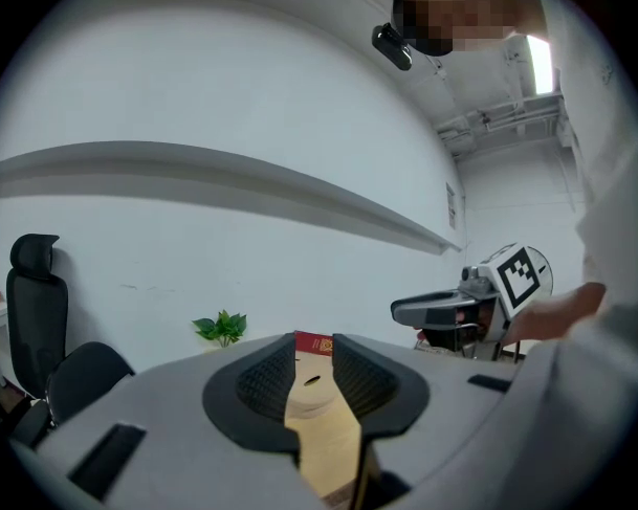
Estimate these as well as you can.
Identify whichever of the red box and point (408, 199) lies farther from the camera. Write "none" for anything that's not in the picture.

point (408, 199)

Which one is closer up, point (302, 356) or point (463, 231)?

point (302, 356)

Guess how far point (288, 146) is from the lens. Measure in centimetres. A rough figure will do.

55 cm

